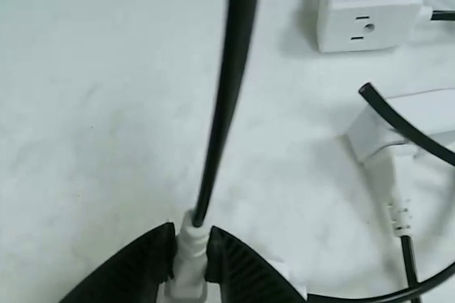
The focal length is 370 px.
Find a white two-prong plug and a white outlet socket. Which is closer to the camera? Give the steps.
White two-prong plug: pixel (186, 269), depth ≈ 12.8 cm
White outlet socket: pixel (365, 22), depth ≈ 20.1 cm
Comparison: 12.8 < 20.1
Closer: white two-prong plug
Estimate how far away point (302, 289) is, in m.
0.159
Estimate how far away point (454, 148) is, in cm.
18.6
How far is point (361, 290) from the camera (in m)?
0.159
